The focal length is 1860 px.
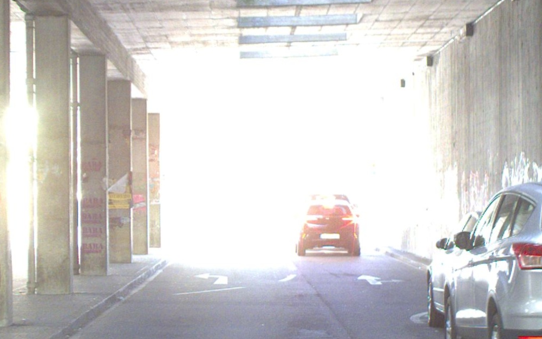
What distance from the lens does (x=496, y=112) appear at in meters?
36.2

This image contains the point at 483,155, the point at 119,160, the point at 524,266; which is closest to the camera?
the point at 524,266

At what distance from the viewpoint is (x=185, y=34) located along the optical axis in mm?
36838

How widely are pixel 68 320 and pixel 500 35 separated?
16.2 metres

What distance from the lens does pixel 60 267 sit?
2733cm

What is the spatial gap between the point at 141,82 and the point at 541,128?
13.5 m

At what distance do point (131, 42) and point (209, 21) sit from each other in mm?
2310

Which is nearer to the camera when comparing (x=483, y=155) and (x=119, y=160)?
(x=119, y=160)

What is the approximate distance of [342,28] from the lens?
120 feet

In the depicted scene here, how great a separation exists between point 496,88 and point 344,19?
127 inches

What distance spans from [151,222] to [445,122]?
8.20 meters

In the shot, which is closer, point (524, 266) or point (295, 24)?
point (524, 266)

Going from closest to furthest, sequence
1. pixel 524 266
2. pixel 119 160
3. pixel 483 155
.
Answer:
pixel 524 266 → pixel 119 160 → pixel 483 155

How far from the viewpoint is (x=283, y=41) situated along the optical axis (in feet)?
131

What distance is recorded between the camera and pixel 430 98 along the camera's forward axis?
51.2m

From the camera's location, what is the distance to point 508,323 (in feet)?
46.6

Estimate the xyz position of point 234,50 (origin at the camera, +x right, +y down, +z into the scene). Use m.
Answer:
(-0.81, -2.64, 41.50)

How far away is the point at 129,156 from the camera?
1634 inches

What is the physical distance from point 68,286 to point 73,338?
26.2ft

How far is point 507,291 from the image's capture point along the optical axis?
554 inches

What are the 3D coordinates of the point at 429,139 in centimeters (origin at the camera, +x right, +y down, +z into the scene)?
(435, -81, 5123)

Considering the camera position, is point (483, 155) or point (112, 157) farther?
point (483, 155)

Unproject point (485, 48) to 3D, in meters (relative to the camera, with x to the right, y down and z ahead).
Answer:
(4.37, -2.44, 37.97)
